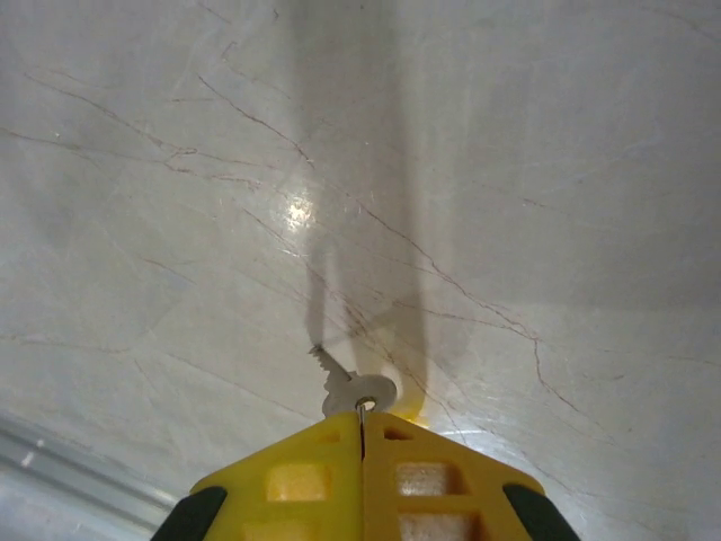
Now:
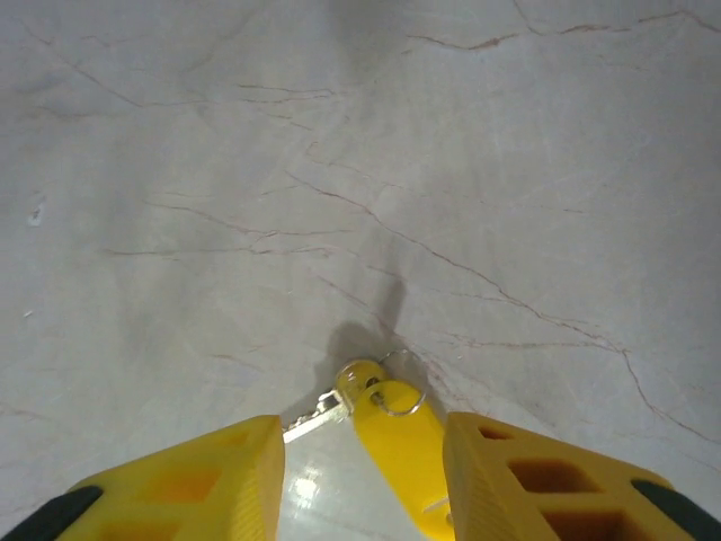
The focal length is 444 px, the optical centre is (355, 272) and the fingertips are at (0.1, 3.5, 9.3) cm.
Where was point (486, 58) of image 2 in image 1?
out of view
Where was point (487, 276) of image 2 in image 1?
[421, 248]
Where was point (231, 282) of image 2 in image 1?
[150, 194]
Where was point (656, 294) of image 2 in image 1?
[586, 301]
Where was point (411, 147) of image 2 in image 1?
[358, 78]
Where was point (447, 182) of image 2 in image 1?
[397, 135]
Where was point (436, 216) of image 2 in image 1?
[377, 173]
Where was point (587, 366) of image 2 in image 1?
[498, 343]
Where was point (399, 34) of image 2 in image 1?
out of view
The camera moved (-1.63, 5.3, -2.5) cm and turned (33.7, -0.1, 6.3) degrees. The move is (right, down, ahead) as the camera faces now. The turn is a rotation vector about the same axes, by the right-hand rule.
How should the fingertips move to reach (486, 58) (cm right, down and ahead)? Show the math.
Same point in image 1: out of view, so can't triangulate
Depth by eye ≈ 12.0 cm
Right of the camera = (x - centre x) · depth / focal length = (486 - 355) · 12.0 / 444 = 3.5 cm
Down from the camera = (y - centre y) · depth / focal length = (58 - 272) · 12.0 / 444 = -5.8 cm
Offset = (right, down, depth) - fingertips = (3.5, -5.8, 12.0) - (0.1, 3.5, 9.3) = (3.4, -9.3, 2.7) cm
Between the fingers? no
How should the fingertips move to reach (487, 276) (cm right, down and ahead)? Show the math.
Same point in image 1: (421, 248)
Lens distortion: small
Corrected for the turn = (421, 248) rotated by (-33.7, 0.1, -6.3) degrees = (445, 525)
Disparity in y = 525 - 276 = 249 px
Pixels from centre = 525 - 272 = 253 px
Depth = (focal length · move down - pixels from centre · move ahead) / disparity = (444 · 5.3 - 253 · (-2.5)) / 249 = (2353.2 - (-632.5)) / 249 = 2985.7 / 249 = 12.0 cm
Right of the camera = (x - centre x) · depth / focal length = (487 - 355) · 12.0 / 444 = 3.6 cm
Down from the camera = (y - centre y) · depth / focal length = (276 - 272) · 12.0 / 444 = 0.1 cm
Offset = (right, down, depth) - fingertips = (3.6, 0.1, 12.0) - (0.1, 3.5, 9.3) = (3.5, -3.4, 2.7) cm
Between the fingers? no
